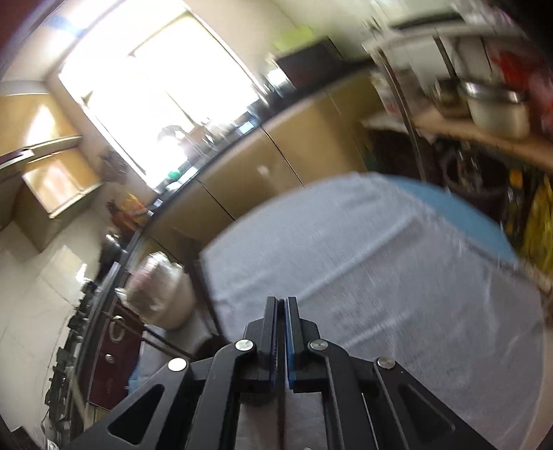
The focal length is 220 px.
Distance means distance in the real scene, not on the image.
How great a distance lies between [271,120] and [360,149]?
0.572m

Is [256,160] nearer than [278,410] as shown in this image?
No

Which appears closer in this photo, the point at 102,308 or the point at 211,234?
the point at 102,308

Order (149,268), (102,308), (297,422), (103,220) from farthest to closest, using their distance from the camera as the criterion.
(103,220) > (102,308) > (149,268) > (297,422)

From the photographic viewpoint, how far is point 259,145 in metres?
1.066

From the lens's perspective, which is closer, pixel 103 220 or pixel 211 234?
pixel 211 234

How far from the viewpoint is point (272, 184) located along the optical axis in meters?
1.171

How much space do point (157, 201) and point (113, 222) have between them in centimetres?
47.8

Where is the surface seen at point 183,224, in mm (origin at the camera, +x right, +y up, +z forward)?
(-511, 9, 1123)

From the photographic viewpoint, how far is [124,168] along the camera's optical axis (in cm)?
135.2

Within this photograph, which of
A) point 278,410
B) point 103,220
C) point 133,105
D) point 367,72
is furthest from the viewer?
point 103,220

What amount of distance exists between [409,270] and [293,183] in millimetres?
994

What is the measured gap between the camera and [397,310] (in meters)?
0.229

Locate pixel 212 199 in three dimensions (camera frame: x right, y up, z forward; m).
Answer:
(-0.340, 0.140, 1.115)

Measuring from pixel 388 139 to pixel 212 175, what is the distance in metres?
1.077

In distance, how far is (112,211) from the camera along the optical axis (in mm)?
1324

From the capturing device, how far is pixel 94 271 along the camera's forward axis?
3.535ft

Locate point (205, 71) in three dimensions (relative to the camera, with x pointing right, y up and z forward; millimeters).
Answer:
(-543, 1195, 1295)

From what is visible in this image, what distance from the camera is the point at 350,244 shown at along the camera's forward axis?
0.360m

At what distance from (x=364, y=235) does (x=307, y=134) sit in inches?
35.58

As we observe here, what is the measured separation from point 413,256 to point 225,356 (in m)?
0.296

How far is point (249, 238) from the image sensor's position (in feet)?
1.897

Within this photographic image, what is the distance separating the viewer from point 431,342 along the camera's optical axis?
0.172 metres
